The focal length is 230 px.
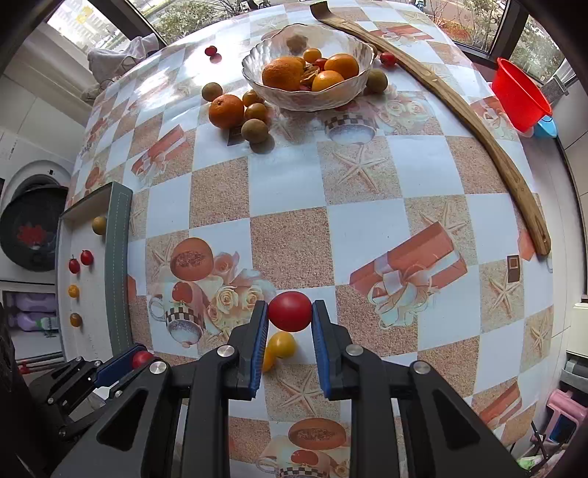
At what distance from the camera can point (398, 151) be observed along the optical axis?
172 millimetres

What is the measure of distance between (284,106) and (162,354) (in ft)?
0.919

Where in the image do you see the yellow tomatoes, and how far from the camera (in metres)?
[281,346], 0.157 metres

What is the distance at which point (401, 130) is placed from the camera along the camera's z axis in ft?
0.567

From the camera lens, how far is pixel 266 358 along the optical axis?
0.162 m

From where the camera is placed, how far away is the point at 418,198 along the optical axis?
0.164 metres

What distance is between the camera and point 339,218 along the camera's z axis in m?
0.177

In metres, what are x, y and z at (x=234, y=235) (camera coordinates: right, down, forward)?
(-0.047, -0.014, 0.195)

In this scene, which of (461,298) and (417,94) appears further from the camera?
(417,94)

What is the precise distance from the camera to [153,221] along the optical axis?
22.0 centimetres

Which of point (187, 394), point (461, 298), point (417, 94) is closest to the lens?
point (187, 394)

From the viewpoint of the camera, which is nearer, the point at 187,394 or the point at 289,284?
the point at 187,394

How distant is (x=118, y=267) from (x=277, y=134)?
230 mm

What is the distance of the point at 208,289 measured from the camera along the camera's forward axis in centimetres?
19.5

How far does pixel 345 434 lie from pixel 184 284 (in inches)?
8.26

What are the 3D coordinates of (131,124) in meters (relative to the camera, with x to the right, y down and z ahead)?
(-0.262, -0.212, 0.263)

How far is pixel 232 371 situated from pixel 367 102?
0.246m

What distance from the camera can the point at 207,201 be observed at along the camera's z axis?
20.6 centimetres
